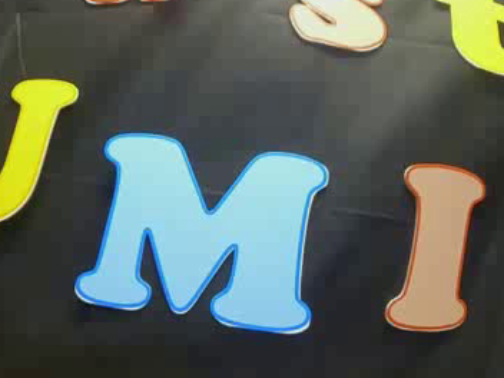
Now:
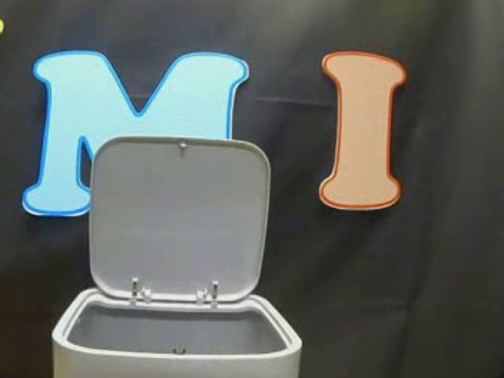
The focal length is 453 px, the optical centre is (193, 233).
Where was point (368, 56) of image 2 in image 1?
[450, 169]
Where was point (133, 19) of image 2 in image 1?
[213, 106]
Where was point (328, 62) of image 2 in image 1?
[410, 174]
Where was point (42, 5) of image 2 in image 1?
[120, 77]
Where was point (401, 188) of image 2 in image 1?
[467, 310]
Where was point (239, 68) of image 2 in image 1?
[319, 173]
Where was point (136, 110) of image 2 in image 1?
[208, 208]
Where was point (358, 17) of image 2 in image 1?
[442, 125]
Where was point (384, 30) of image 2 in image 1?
[466, 140]
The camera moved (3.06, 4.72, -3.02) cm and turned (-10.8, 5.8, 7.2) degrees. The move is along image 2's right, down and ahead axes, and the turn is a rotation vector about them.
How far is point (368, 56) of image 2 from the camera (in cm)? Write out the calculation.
Match in image 1: (450, 169)
Lens distortion: too large to triangulate
Estimated depth ≈ 70.4 cm
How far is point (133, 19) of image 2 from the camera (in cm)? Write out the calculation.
Match in image 1: (213, 106)
Lens distortion: too large to triangulate
Estimated depth ≈ 68.9 cm
